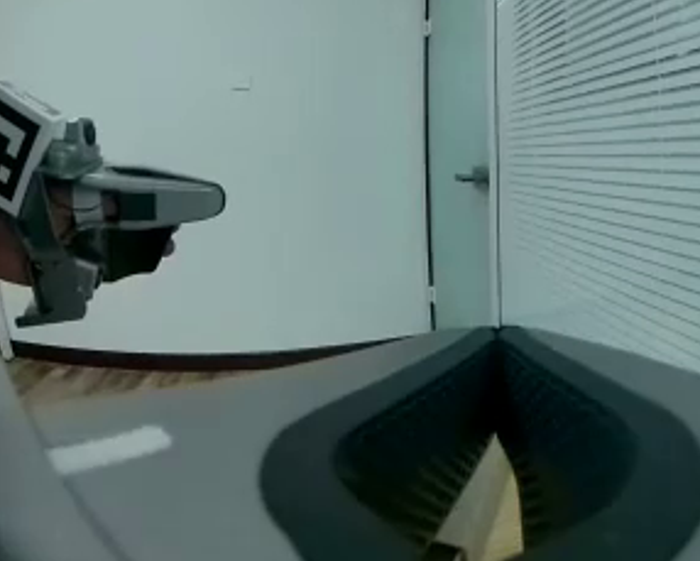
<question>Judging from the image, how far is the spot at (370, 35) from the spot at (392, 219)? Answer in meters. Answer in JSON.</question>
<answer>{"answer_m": 0.9}</answer>
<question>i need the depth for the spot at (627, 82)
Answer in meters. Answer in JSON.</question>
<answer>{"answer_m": 0.4}</answer>
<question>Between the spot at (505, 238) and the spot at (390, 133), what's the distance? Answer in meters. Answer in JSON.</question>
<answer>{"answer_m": 1.0}</answer>
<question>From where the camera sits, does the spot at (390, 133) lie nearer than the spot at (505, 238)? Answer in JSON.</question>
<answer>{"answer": false}</answer>
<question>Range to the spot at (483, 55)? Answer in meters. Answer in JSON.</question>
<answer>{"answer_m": 0.9}</answer>
